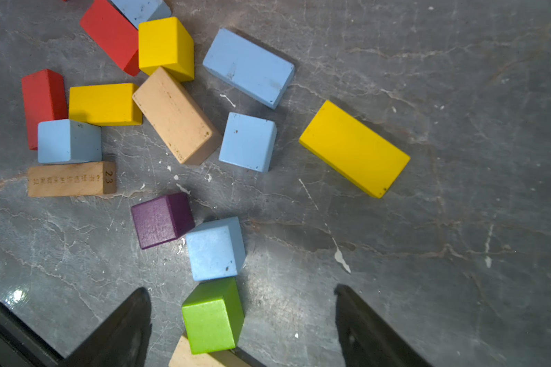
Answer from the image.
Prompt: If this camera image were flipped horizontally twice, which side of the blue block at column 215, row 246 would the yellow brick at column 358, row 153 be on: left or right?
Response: Right.

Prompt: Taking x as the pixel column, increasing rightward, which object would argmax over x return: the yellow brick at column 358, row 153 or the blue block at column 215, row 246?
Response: The yellow brick.

